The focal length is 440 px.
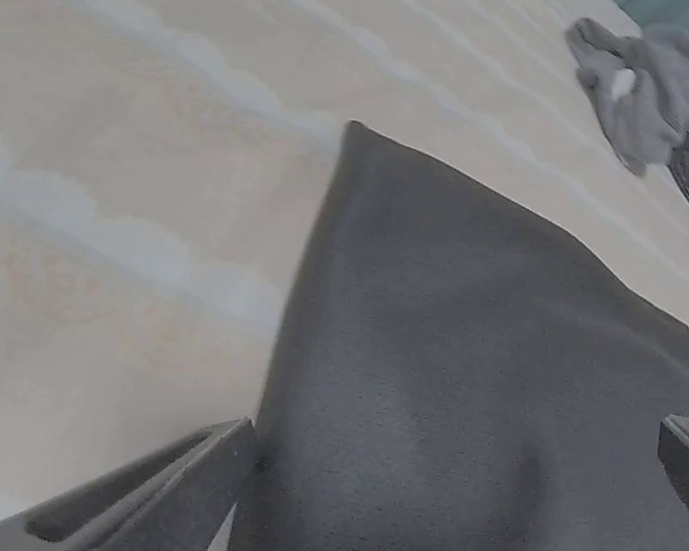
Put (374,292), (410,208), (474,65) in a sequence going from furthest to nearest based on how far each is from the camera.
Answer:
(474,65) > (410,208) > (374,292)

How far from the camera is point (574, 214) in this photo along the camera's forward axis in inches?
9.89

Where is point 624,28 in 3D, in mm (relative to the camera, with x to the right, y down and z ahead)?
(597, -543, 752)

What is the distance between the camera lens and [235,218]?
0.456 ft

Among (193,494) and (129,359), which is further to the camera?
(129,359)

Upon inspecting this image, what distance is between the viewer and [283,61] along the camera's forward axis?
17.6cm

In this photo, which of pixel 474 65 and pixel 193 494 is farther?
pixel 474 65

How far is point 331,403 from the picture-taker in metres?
0.12

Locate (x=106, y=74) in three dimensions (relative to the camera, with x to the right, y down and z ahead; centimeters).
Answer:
(-8.1, -6.2, 13.4)

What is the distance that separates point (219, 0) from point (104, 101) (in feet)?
0.25

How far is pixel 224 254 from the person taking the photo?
0.437ft

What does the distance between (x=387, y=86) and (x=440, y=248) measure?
0.10m

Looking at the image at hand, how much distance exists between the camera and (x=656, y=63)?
33.5 centimetres

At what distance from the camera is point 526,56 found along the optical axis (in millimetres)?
323

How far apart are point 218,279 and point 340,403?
48mm

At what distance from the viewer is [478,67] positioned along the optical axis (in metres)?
0.27

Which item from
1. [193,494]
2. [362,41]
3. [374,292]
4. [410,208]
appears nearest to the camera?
[193,494]

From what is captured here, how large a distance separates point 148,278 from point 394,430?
7.8cm

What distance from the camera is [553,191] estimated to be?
0.811 ft

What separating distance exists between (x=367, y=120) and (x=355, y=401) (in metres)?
0.12

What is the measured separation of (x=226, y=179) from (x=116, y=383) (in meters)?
0.07

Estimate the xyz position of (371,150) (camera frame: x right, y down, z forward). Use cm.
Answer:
(0.9, -4.7, 16.5)

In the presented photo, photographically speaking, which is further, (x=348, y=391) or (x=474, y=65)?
(x=474, y=65)
